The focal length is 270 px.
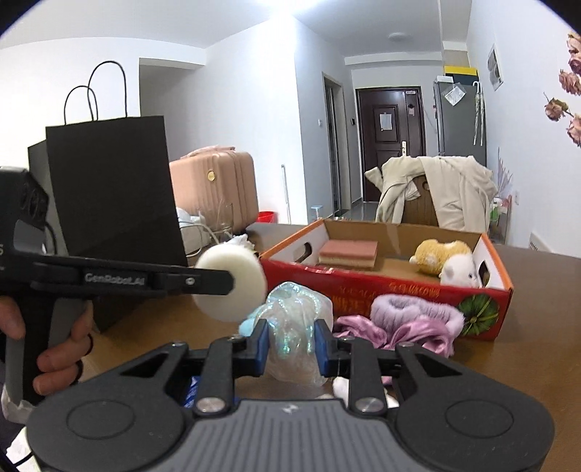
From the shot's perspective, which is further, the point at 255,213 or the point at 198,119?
the point at 198,119

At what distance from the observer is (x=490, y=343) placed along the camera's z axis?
0.25 meters

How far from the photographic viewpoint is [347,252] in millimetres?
467

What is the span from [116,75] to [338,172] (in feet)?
10.90

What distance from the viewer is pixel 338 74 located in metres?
3.41

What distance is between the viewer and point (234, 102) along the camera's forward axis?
2.83m

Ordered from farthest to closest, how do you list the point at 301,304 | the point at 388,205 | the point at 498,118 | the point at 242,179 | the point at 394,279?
the point at 498,118 > the point at 388,205 > the point at 242,179 > the point at 394,279 > the point at 301,304

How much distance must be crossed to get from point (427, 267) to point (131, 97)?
10.216 ft

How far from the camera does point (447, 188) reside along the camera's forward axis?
3.126 feet

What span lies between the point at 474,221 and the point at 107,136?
1.17 m

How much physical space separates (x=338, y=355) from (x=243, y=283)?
117mm

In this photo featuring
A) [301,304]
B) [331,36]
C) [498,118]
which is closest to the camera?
[301,304]

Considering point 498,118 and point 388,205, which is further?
point 498,118

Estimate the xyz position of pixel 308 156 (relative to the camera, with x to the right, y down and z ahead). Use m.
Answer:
(0.188, -1.195, 2.883)

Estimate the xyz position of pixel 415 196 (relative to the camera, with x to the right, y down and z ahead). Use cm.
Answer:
(52.8, -28.2, 104.3)

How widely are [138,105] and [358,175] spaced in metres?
3.68

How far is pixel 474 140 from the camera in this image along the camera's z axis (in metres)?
2.16

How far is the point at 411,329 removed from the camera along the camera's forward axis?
21.8 centimetres

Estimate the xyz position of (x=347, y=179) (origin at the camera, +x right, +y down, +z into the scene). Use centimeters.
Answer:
(87.8, -132.0, 407.4)

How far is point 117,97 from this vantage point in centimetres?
195.2

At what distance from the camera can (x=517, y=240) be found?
127.8 cm

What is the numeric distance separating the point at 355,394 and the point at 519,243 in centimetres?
183.4

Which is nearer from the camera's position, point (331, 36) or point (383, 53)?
point (331, 36)
